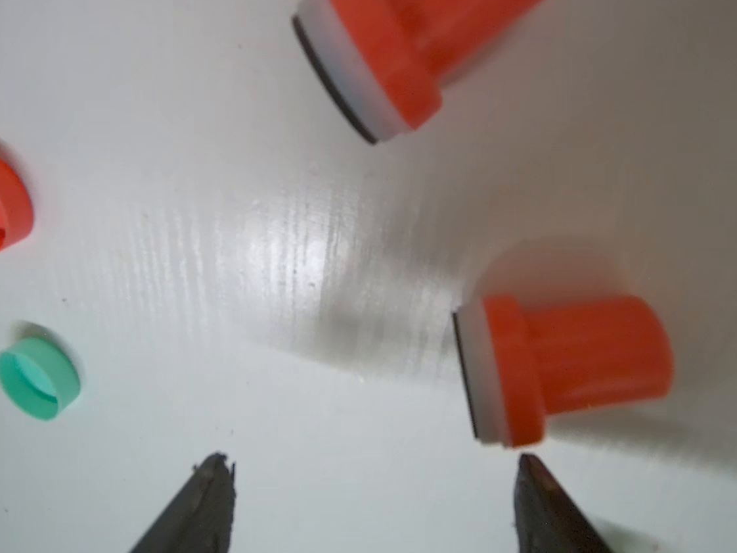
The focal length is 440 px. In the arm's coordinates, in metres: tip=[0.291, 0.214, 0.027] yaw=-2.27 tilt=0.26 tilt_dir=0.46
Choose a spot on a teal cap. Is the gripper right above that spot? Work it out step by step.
Teal cap: pixel (35, 369)
Spot straight below the gripper: (394, 417)
Error right in the image: about -0.121 m
Error up in the image: about -0.009 m, after correcting for the viewing angle (in raw pixels, the point is above the landing spot)
Image right, in the arm's axes = (cos(yaw), sin(yaw)) = (cos(-2.27), sin(-2.27)) = (-0.644, -0.765)
Image up, in the arm's axes = (-sin(yaw), cos(yaw)) = (0.765, -0.644)
Move = error right * image right + error up * image up = -0.121 * (-0.644, -0.765) + (-0.009) * (0.765, -0.644) = (0.071, 0.098) m
Goal = tip + move = (0.291, 0.214) + (0.071, 0.098) = (0.362, 0.312) m
Distance to move = sqrt(0.071^2 + 0.098^2) = 0.121 m
Lined up (within 0.02 m)? 0.121 >= 0.02, so no
